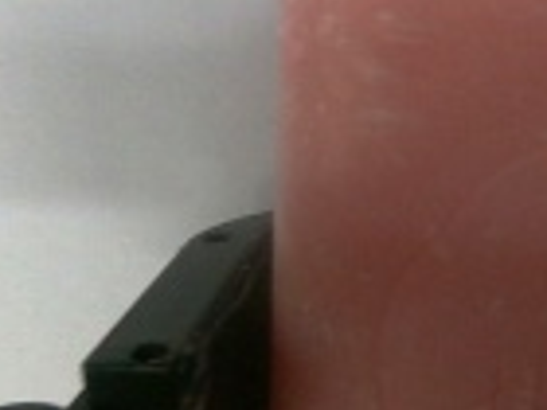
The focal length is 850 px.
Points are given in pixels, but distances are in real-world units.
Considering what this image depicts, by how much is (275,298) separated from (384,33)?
2.3 centimetres

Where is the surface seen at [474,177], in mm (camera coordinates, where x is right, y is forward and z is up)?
(15, 60, 2)

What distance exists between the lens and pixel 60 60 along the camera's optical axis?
0.104m

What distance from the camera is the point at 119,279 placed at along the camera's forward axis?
11.0 centimetres

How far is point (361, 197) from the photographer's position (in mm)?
63

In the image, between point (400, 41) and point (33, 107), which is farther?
point (33, 107)

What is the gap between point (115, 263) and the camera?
110 mm

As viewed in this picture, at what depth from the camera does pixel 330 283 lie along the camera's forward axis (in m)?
0.065

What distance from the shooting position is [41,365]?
0.116 m

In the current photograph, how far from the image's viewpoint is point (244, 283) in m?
0.079

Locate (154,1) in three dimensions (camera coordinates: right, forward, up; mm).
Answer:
(-13, 100, 23)

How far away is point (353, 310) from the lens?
65mm

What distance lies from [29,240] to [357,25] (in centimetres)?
6.4

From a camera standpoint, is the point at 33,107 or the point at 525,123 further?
the point at 33,107

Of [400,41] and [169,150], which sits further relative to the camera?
[169,150]

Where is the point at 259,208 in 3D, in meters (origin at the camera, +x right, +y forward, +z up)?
(-0.001, 0.105, -0.001)

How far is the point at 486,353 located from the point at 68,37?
0.063 m

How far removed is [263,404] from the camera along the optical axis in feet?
0.265
